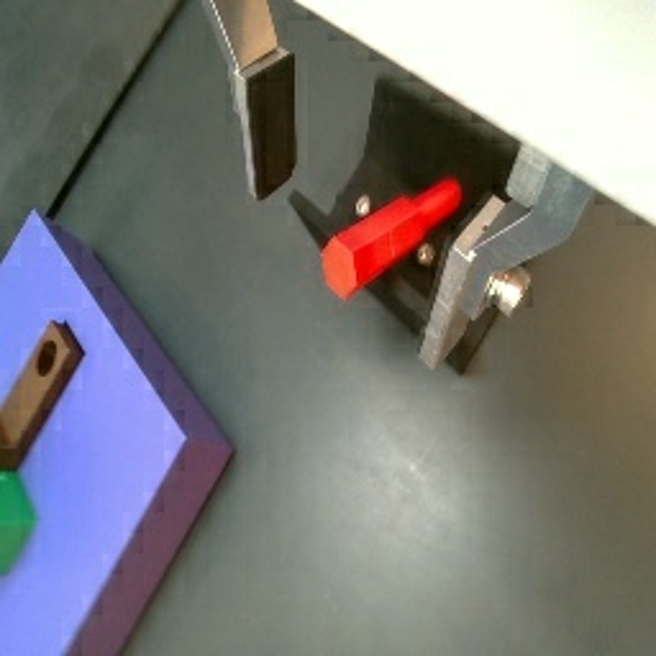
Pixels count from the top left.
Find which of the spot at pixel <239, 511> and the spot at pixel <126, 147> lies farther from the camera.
The spot at pixel <126, 147>.
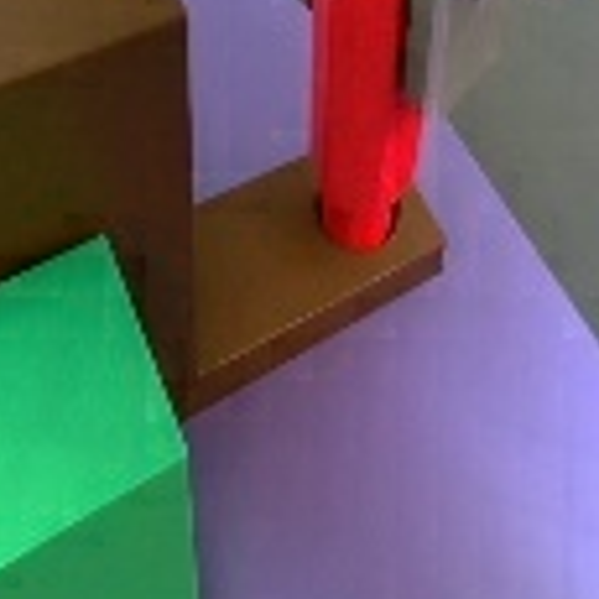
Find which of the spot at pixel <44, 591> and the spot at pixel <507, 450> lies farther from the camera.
The spot at pixel <507, 450>.
